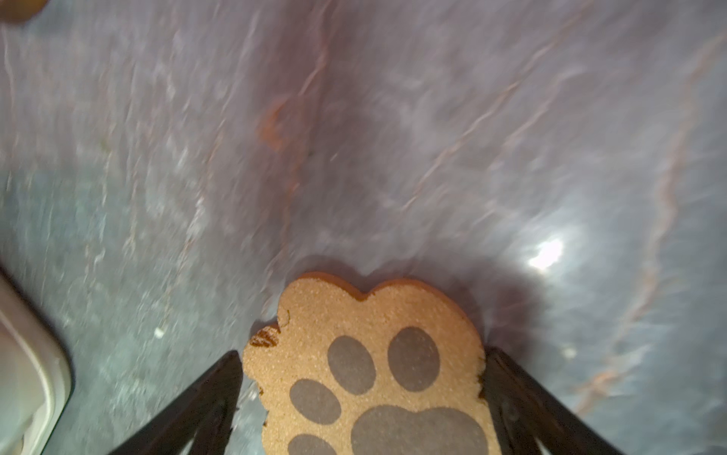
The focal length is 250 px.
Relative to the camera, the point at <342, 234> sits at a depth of 103 millimetres.
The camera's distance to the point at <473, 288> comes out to 92 millimetres.
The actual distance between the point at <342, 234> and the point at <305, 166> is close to 30 millimetres.
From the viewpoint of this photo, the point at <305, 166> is 103 millimetres away.
